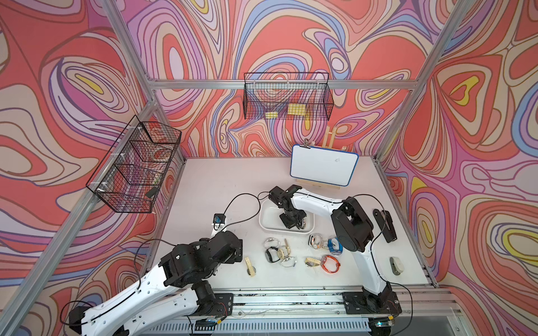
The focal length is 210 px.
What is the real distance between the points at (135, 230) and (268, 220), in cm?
55.4
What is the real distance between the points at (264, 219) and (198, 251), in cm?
48.5
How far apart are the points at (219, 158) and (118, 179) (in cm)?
60.1
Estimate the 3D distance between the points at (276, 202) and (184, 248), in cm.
40.4
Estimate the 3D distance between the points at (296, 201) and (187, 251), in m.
0.37
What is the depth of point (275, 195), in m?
0.82
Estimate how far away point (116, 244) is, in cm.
75.1
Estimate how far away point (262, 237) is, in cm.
92.6
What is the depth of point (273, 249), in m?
0.87
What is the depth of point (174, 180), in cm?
118.1
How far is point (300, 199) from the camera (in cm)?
68.5
